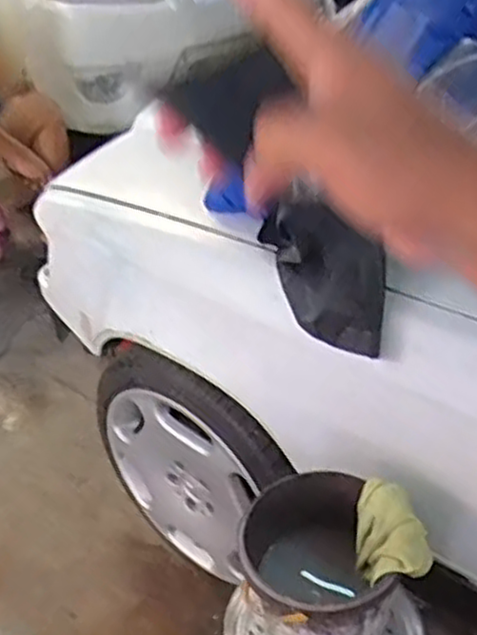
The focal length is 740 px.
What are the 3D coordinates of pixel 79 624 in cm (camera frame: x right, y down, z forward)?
(-34.6, 66.1, 153.2)

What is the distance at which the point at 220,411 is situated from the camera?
50.33 inches

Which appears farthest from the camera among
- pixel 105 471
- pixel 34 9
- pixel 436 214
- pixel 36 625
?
pixel 34 9

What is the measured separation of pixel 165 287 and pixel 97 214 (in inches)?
10.06

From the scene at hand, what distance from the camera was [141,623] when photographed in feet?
4.96

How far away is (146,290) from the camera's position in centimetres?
131.1

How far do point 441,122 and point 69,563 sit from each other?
5.165 feet

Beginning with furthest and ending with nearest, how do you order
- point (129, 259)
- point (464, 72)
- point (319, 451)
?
1. point (129, 259)
2. point (319, 451)
3. point (464, 72)

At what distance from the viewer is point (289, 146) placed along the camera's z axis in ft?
0.99

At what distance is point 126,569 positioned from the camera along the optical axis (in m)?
1.62

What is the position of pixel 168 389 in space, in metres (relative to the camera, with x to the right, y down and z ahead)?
(-0.126, 0.132, 1.345)

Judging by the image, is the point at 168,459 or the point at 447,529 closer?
the point at 447,529

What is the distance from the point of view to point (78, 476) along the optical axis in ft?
6.13

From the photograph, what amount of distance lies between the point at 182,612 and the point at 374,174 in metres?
1.41

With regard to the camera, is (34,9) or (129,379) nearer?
(129,379)

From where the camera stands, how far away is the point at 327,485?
3.417ft

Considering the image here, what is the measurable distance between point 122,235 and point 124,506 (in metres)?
0.73

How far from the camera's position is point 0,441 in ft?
6.43

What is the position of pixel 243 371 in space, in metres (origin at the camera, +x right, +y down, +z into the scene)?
(0.008, 0.090, 1.216)

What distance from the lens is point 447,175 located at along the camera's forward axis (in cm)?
30.2

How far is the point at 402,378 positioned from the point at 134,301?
53.7cm

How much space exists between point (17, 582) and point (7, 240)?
1.34 metres
